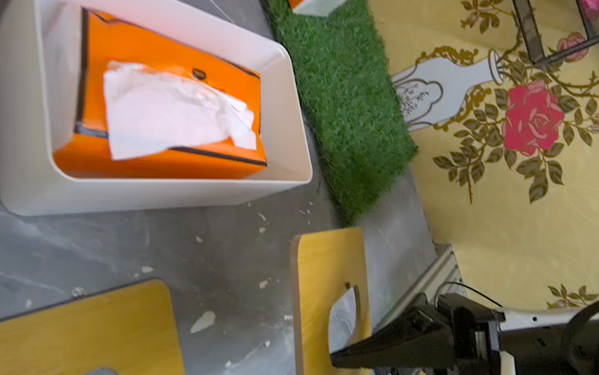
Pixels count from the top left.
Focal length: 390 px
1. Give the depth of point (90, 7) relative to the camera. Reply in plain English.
Point (90, 7) has a depth from the camera of 26.8 cm.
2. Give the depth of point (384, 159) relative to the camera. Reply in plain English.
Point (384, 159) has a depth from the camera of 65.5 cm.
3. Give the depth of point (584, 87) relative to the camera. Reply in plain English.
Point (584, 87) has a depth from the camera of 64.6 cm.
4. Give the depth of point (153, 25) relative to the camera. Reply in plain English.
Point (153, 25) has a depth from the camera of 29.4 cm.
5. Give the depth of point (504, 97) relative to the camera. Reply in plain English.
Point (504, 97) has a depth from the camera of 72.3 cm.
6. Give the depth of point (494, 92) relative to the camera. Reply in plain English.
Point (494, 92) has a depth from the camera of 73.2 cm.
